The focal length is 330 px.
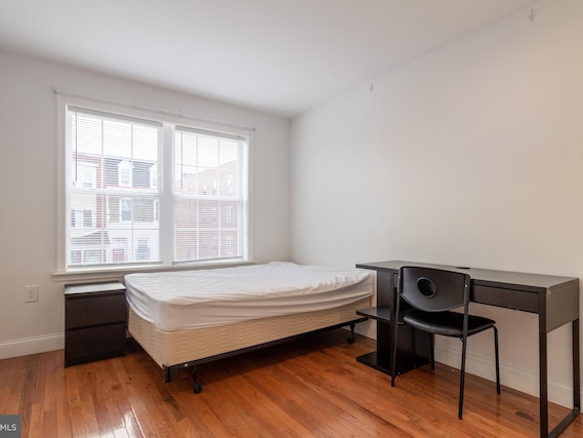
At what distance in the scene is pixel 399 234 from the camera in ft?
9.79

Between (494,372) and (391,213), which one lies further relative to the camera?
(391,213)

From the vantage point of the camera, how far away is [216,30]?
7.75ft

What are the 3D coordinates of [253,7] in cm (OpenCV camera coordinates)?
(-25, -136, 214)

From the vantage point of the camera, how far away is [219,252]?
3792 millimetres

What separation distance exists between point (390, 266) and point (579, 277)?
3.53ft

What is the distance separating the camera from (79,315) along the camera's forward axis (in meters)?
2.43

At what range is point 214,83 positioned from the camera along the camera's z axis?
3228mm

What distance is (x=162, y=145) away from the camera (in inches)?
132

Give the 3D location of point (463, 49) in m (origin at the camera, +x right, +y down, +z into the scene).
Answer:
(1.28, -1.26, 2.54)

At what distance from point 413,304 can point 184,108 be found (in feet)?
9.42

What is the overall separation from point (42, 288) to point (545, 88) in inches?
156

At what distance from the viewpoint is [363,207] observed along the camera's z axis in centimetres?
332

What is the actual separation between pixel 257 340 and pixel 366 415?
2.87ft

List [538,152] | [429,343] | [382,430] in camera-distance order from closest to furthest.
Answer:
[382,430], [538,152], [429,343]

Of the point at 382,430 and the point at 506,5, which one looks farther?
the point at 506,5

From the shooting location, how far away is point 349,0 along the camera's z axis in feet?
6.87

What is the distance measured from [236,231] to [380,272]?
1.87 meters

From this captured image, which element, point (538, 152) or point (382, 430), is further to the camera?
point (538, 152)

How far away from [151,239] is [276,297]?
5.18 feet

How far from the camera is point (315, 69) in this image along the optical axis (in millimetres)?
2998

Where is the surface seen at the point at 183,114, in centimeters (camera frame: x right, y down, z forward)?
(-113, -110, 344)

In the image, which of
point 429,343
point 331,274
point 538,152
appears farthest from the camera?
point 331,274
